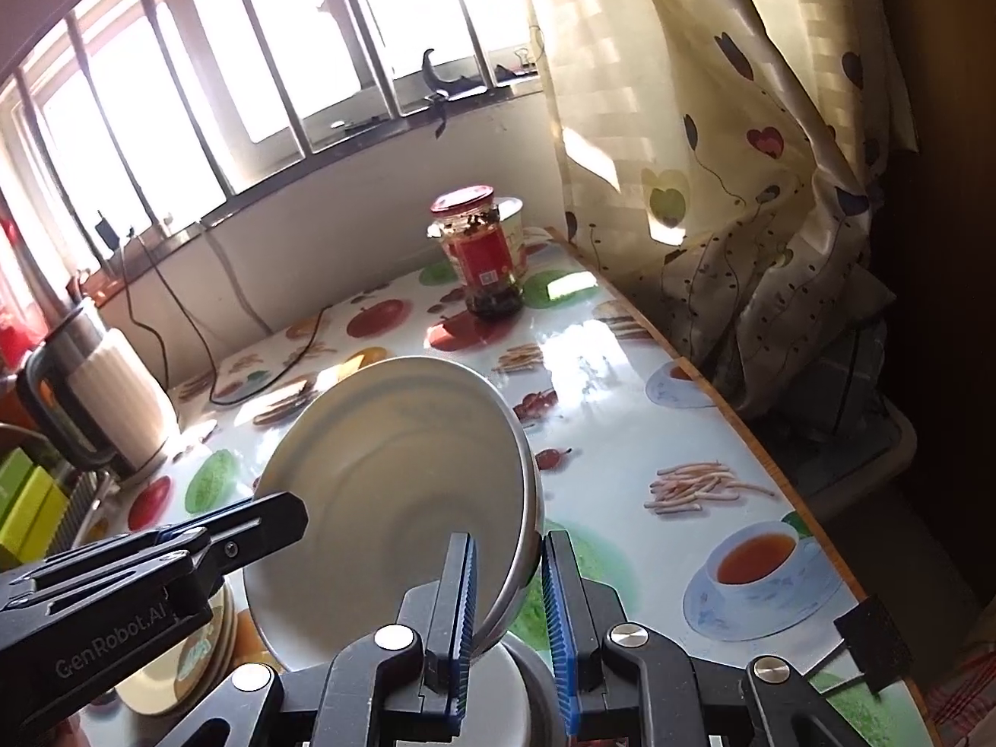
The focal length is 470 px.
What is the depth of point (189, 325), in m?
0.647
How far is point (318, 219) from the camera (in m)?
0.608
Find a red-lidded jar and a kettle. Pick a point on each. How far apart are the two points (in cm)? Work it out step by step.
Red-lidded jar: at (471, 235), depth ≈ 42.5 cm
Kettle: at (129, 444), depth ≈ 46.1 cm
Offset across the image ≈ 49.6 cm
Depth offset = 46.1 − 42.5 = 3.6 cm
Straight-line distance = √(offset across the image² + depth offset²) = √(49.6² + 3.6²) = 49.7 cm
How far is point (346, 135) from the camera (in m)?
0.564
